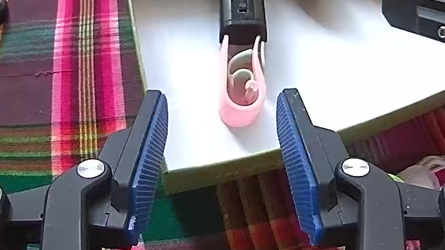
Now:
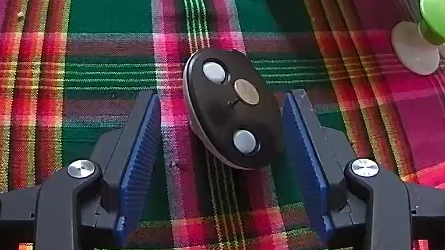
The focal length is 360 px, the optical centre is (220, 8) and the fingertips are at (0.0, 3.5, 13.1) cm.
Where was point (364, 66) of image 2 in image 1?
out of view
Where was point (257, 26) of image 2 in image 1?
[161, 234]
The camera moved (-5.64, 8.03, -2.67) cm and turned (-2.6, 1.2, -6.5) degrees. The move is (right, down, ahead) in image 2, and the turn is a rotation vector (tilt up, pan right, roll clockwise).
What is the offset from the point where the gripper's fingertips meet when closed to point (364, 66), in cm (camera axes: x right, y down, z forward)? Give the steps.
Match in image 1: out of view, so can't triangulate
Depth by eye ≈ 16.1 cm
Right of the camera ≈ 6.9 cm
Down from the camera ≈ 2.8 cm
Offset = (right, down, depth) - fingertips = (6.9, 2.8, 16.1) - (0.0, 3.5, 13.1) = (6.9, -0.7, 3.0) cm
Between the fingers? no
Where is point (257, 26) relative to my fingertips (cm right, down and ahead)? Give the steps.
Match in image 1: (161, 234)
Lens distortion: too large to triangulate
Depth by eye ≈ 16.3 cm
Right of the camera = (x - centre x) · depth / focal length = (257 - 220) · 16.3 / 360 = 1.7 cm
Down from the camera = (y - centre y) · depth / focal length = (26 - 8) · 16.3 / 360 = 0.8 cm
Offset = (right, down, depth) - fingertips = (1.7, 0.8, 16.3) - (0.0, 3.5, 13.1) = (1.7, -2.7, 3.2) cm
Between the fingers? no
